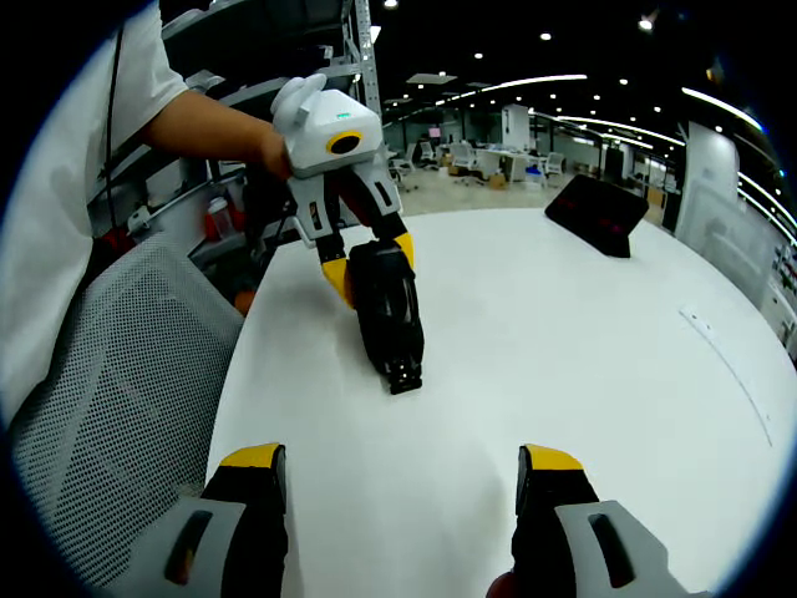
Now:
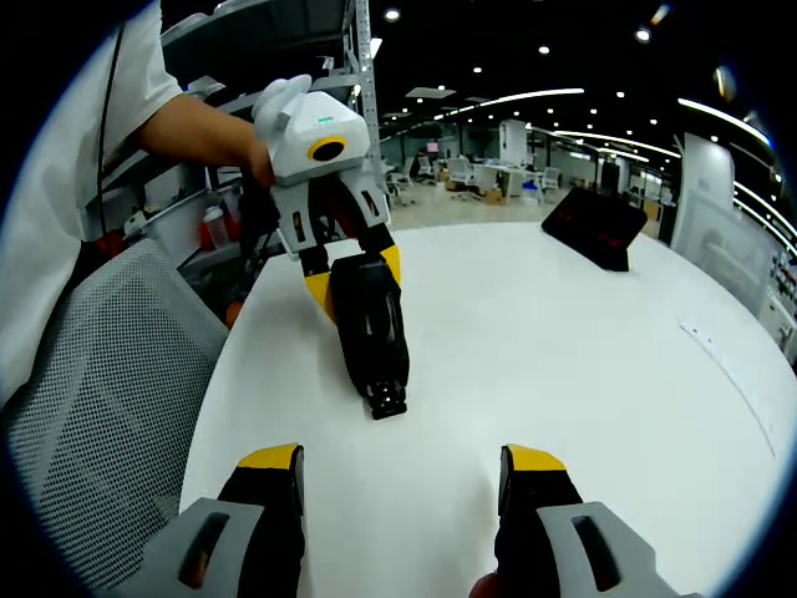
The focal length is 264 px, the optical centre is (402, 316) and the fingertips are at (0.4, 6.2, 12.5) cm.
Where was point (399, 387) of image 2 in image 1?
[414, 364]
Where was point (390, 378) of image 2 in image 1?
[406, 356]
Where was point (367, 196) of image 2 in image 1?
[380, 186]
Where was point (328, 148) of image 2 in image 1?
[345, 142]
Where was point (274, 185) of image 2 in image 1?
[291, 176]
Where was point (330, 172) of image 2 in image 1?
[345, 165]
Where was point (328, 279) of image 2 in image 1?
[345, 265]
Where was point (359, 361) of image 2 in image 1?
[377, 341]
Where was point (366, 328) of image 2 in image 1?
[386, 309]
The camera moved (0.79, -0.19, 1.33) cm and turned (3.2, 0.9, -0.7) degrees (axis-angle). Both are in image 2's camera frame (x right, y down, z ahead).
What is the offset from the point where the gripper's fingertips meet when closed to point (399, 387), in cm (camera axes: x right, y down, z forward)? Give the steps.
In image 1: (414, 364)
Lens distortion: too large to triangulate
Depth ≈ 17.8 cm
Right of the camera = (x - centre x) × depth / focal length = (399 - 402) × 17.8 / 264 = -0.2 cm
Down from the camera = (y - centre y) × depth / focal length = (387 - 316) × 17.8 / 264 = 4.8 cm
Offset = (right, down, depth) - fingertips = (-0.2, 4.8, 17.8) - (0.4, 6.2, 12.5) = (-0.6, -1.4, 5.3) cm
If I closed now, would that point be between the fingertips? no
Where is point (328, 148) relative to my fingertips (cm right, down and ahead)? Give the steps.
In image 1: (345, 142)
Lens distortion: too large to triangulate
Depth ≈ 15.0 cm
Right of the camera ≈ -5.1 cm
Down from the camera ≈ -11.5 cm
Offset = (right, down, depth) - fingertips = (-5.1, -11.5, 15.0) - (0.4, 6.2, 12.5) = (-5.5, -17.7, 2.5) cm
If I closed now, would that point be between the fingertips? no
